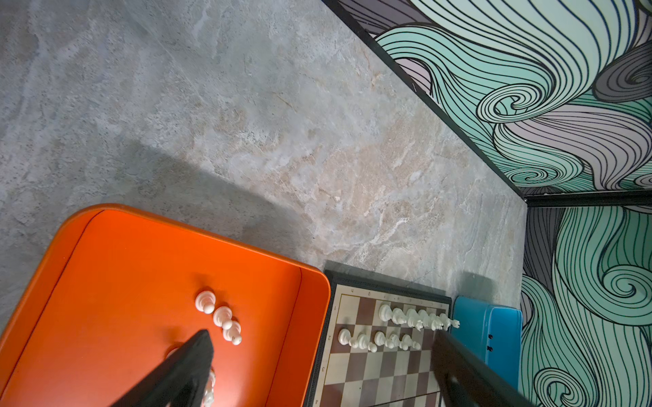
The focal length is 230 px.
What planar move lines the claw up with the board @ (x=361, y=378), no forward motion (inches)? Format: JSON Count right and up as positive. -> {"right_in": 2.0, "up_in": -8.6}
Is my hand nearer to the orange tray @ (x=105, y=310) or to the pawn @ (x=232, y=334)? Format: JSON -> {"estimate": "pawn"}
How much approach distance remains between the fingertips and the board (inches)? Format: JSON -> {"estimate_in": 4.2}
